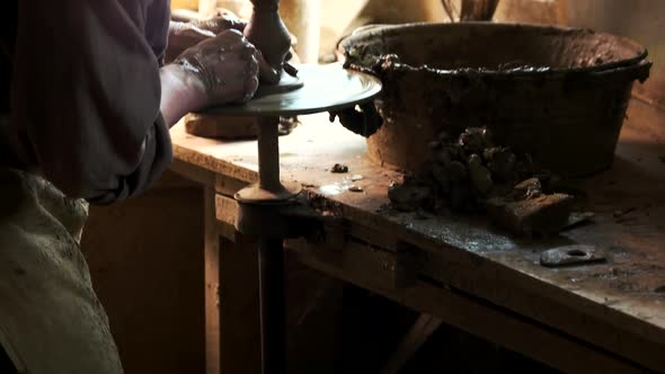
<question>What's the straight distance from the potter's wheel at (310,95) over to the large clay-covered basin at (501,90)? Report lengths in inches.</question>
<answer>~12.0 inches</answer>
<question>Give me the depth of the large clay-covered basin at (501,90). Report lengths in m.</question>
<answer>~2.172 metres</answer>
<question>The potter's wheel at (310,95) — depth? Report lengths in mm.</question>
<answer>~2105 millimetres</answer>
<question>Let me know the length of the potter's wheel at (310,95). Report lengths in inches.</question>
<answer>~10.5 inches</answer>
